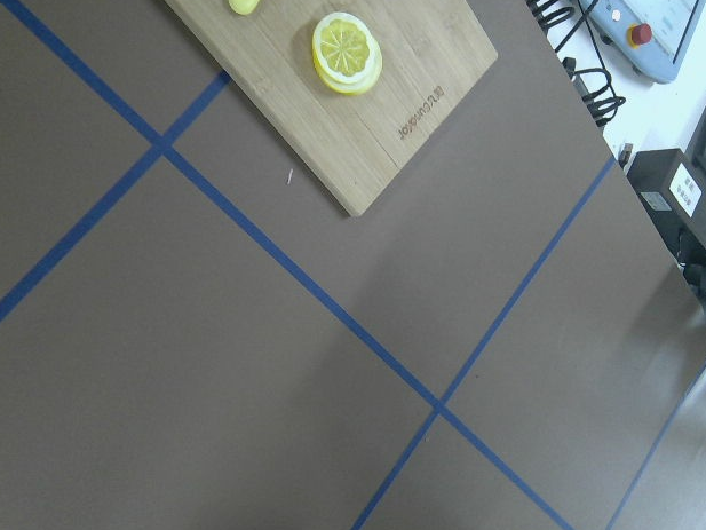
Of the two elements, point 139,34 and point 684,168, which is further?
point 684,168

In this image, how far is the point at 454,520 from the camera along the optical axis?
62.4 cm

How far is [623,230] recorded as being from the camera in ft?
2.37

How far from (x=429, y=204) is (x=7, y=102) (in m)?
0.38

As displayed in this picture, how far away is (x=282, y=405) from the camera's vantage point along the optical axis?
19.72 inches

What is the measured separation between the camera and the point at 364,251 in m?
0.53

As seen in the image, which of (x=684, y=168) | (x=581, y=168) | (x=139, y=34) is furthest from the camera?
(x=684, y=168)

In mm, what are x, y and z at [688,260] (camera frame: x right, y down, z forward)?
(559, -8, 890)

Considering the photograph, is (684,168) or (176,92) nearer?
(176,92)

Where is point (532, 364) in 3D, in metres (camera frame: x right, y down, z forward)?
(0.223, 0.124, 0.663)

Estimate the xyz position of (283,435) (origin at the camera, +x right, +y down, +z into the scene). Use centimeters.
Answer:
(-6.6, 16.3, 50.5)

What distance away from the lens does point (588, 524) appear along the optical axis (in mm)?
751

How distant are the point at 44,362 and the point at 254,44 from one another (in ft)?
0.99

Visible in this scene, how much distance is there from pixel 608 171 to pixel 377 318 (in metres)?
0.39

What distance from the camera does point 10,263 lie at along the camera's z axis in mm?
384

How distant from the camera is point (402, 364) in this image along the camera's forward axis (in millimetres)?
564

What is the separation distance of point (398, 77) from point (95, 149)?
0.911 feet

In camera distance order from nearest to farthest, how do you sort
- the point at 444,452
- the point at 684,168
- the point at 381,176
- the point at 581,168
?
the point at 381,176 < the point at 444,452 < the point at 581,168 < the point at 684,168

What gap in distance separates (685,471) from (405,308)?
64.6cm

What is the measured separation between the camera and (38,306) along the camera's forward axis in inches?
15.56

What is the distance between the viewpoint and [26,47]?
0.38 m

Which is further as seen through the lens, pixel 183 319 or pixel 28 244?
pixel 183 319

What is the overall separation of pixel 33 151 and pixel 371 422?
1.279 ft
